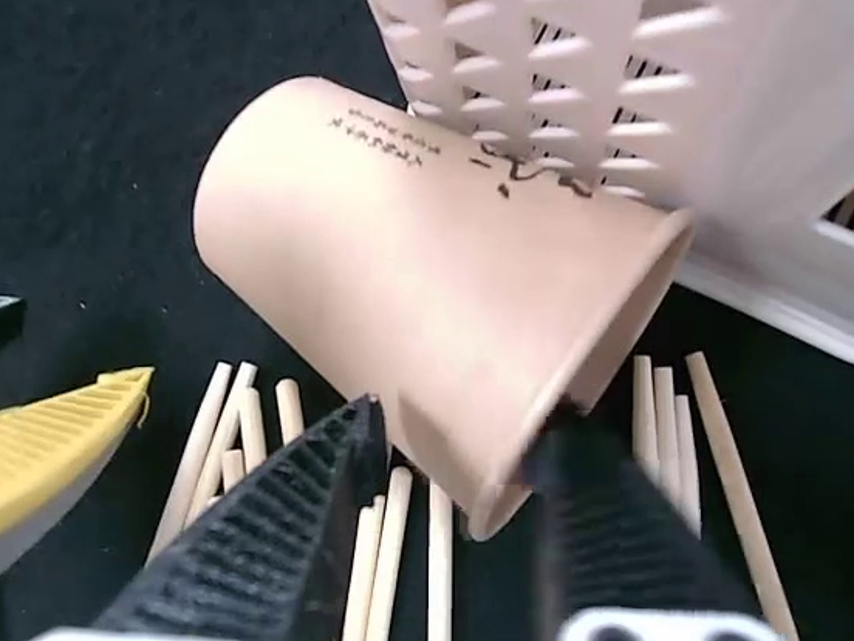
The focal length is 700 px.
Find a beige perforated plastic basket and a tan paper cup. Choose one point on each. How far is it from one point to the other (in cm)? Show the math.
Beige perforated plastic basket: at (726, 104), depth ~ 10.6 cm
Tan paper cup: at (418, 274), depth ~ 12.6 cm
Gap across the image ~ 5.2 cm
Depth gap = 12.6 - 10.6 = 2.0 cm
Total distance = sqrt(gap across the image**2 + depth gap**2) = sqrt(5.2**2 + 2.0**2) = 5.6 cm
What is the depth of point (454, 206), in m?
0.128
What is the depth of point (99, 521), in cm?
19.0
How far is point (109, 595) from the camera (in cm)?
18.7
